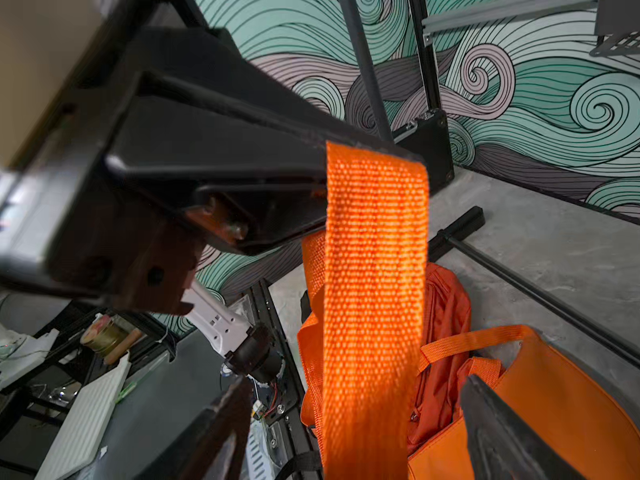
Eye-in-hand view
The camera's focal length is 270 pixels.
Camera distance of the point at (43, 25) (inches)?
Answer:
3
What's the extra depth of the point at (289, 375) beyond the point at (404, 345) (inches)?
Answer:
20
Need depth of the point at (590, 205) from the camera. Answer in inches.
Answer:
22
